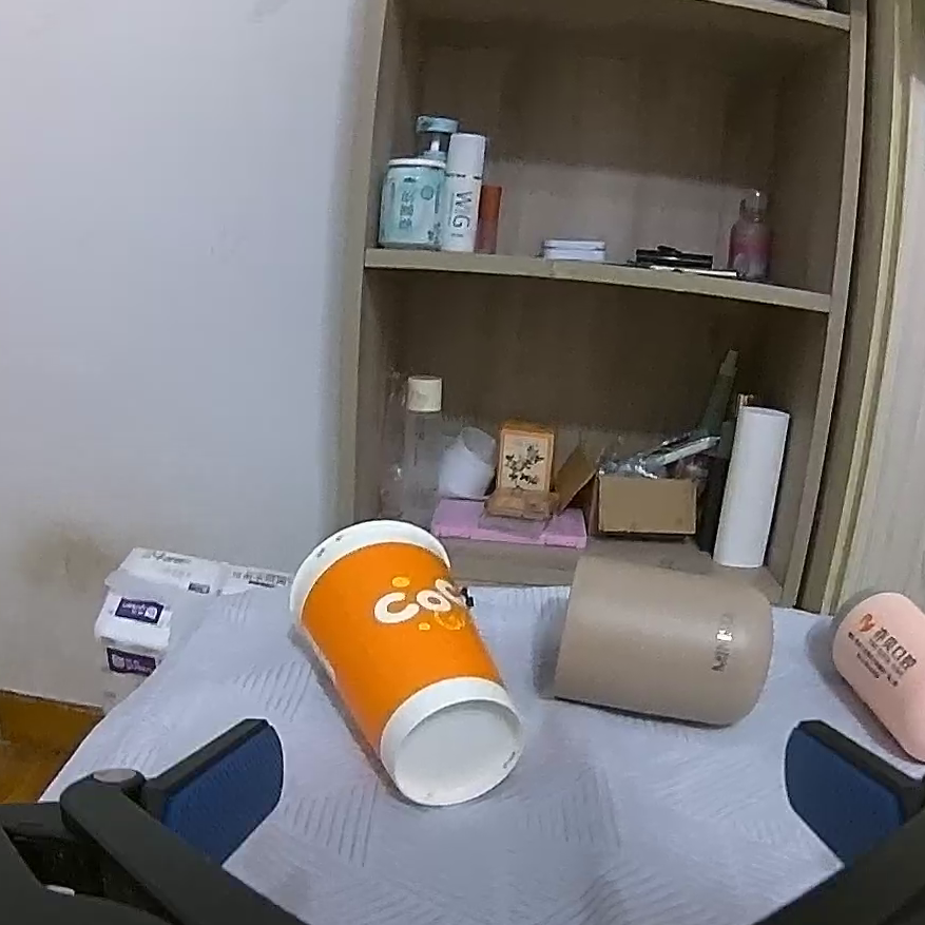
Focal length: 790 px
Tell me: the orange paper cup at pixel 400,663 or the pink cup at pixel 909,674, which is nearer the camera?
orange paper cup
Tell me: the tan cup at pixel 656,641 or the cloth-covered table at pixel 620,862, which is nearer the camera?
cloth-covered table
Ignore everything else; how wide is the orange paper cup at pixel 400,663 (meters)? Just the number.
0.070
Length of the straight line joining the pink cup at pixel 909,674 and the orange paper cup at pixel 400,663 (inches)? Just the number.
10.0
